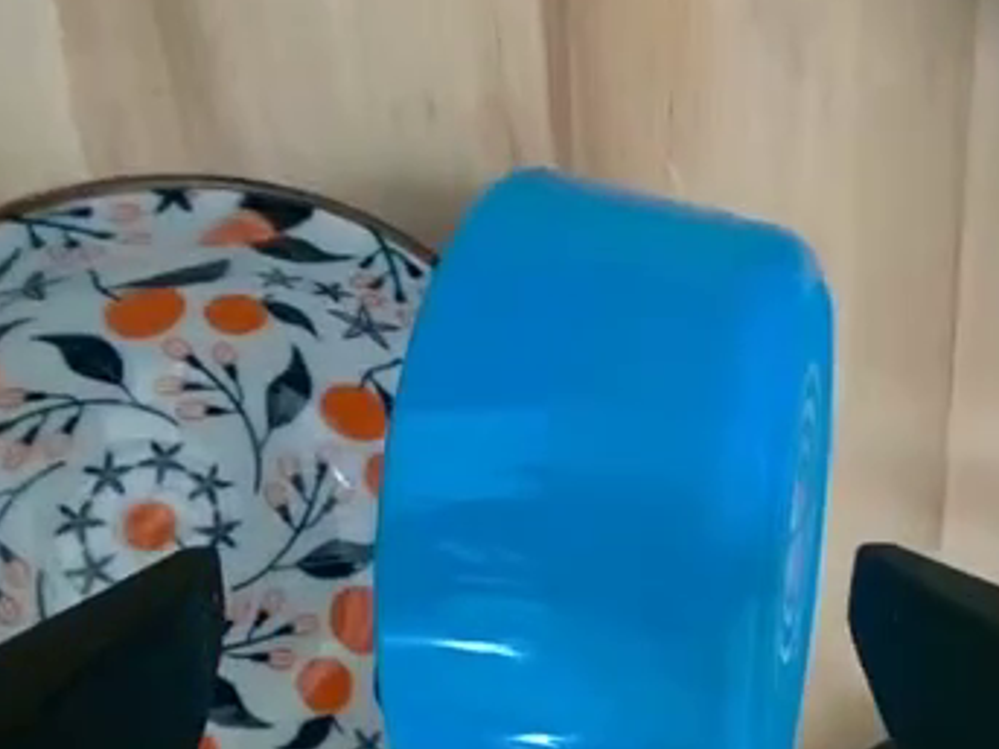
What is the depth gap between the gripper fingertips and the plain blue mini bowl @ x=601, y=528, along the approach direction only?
6 millimeters
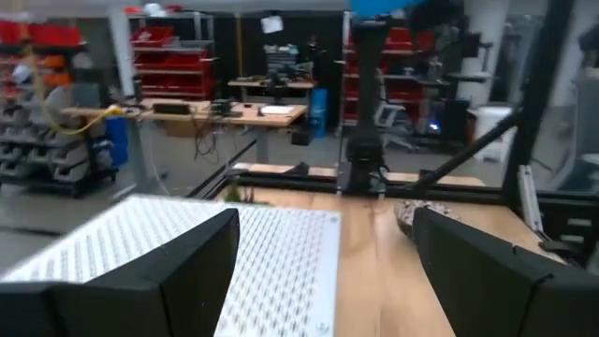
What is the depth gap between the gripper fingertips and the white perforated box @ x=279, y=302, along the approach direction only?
111 millimeters
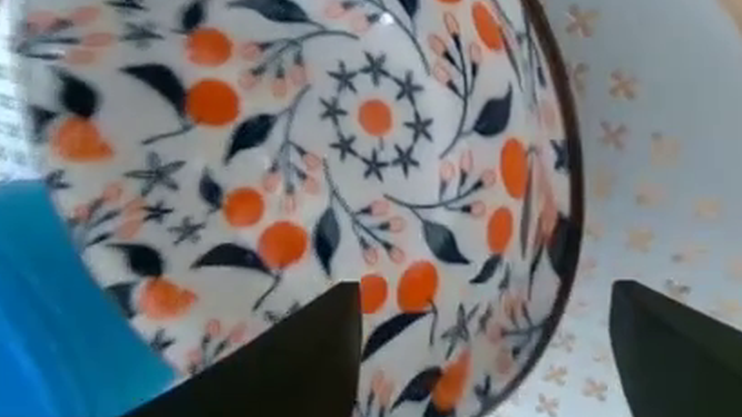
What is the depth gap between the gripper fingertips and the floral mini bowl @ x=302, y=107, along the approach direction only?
54 millimeters
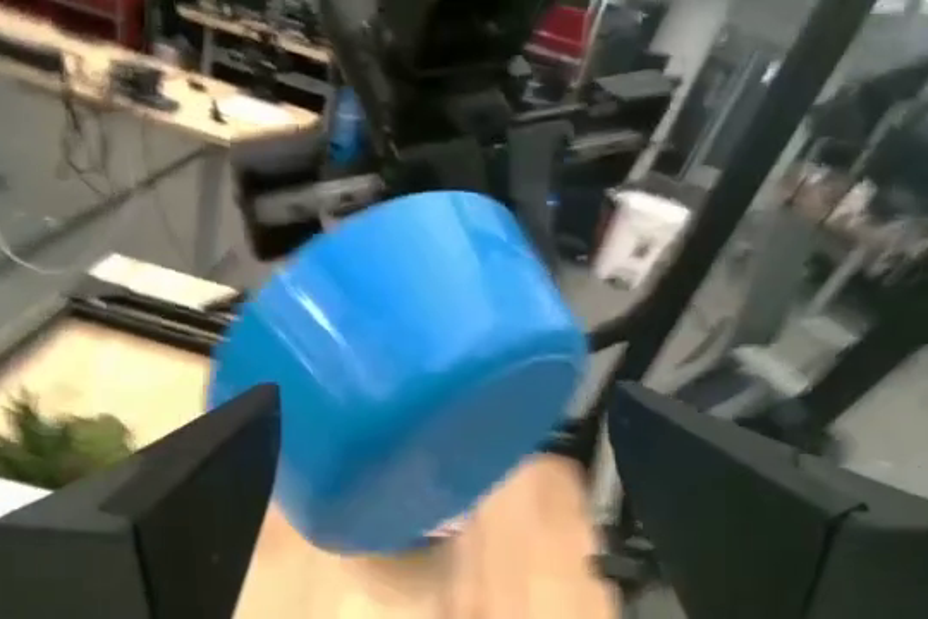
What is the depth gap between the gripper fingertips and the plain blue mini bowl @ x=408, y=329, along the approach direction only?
22 millimeters
